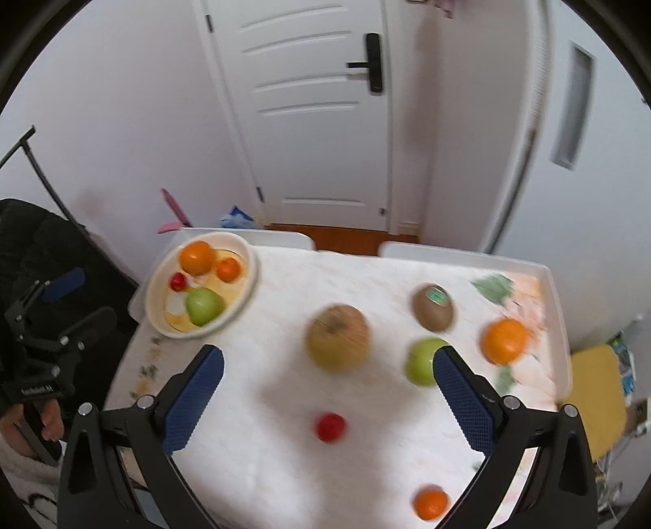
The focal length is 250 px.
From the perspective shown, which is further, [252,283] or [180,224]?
[180,224]

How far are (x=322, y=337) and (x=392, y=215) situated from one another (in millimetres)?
1215

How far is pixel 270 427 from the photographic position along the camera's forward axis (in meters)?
0.232

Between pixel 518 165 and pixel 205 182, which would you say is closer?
pixel 518 165

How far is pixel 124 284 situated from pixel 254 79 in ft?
3.257

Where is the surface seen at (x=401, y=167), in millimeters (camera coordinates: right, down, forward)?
(360, -523, 1075)

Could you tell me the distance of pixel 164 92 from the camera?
60.1cm

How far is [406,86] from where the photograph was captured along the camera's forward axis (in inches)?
29.58

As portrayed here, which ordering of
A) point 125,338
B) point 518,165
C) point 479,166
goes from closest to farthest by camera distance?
1. point 518,165
2. point 479,166
3. point 125,338

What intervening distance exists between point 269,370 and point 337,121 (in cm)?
106.3

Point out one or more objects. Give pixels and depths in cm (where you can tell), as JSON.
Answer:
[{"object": "kiwi", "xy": [433, 305], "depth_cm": 26.6}, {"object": "white tablecloth", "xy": [265, 447], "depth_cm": 21.7}, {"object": "brownish apple", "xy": [337, 343], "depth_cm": 22.6}, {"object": "small green apple", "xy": [423, 359], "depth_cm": 22.0}, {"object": "red cherry tomato", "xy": [330, 427], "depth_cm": 20.8}, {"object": "small orange", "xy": [430, 504]}]

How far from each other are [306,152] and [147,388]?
117.3 cm

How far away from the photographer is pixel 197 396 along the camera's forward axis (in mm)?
76

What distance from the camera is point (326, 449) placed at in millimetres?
214

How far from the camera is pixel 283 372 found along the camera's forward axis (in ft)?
0.893

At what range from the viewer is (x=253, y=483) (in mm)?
188

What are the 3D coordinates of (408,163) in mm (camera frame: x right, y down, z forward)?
(388, -537, 1046)

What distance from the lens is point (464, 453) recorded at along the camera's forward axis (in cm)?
18.5
